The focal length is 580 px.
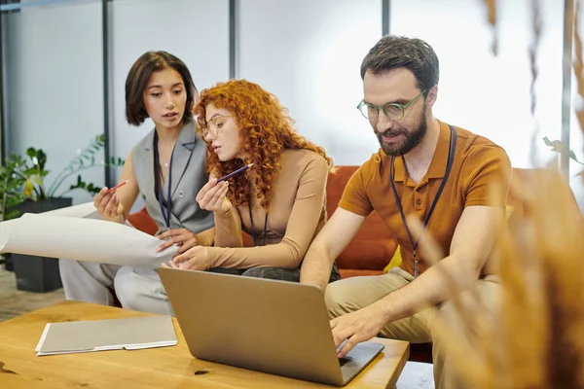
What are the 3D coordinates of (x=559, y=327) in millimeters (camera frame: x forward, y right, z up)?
(366, 169, -84)

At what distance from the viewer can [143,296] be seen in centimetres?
211

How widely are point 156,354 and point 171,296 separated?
0.22 meters

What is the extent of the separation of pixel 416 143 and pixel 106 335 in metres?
1.00

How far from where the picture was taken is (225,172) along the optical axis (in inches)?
83.0

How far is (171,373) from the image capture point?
1.23 metres

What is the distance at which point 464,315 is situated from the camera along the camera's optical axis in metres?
0.39

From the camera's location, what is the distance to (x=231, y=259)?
1.91 m

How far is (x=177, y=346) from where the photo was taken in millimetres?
1395

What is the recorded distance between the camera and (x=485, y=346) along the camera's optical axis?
391 mm

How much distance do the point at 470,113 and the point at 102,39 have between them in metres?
2.61

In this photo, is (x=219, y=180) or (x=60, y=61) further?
(x=60, y=61)

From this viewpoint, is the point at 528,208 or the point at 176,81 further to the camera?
the point at 176,81

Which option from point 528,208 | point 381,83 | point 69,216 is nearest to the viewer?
point 528,208

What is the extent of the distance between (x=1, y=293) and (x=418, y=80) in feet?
10.1

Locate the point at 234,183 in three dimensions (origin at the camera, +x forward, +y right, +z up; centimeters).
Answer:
(207, -21, 4)

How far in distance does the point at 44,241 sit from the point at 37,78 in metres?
2.94

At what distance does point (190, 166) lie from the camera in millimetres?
2279

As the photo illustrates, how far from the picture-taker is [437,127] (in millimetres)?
1733

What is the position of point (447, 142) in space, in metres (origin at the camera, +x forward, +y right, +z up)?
(1.71, 0.46, 0.15)

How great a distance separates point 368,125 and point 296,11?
86cm

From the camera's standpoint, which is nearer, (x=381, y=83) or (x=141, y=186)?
(x=381, y=83)

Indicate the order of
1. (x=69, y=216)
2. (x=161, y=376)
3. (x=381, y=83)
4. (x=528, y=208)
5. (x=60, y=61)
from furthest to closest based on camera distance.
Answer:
(x=60, y=61)
(x=69, y=216)
(x=381, y=83)
(x=161, y=376)
(x=528, y=208)
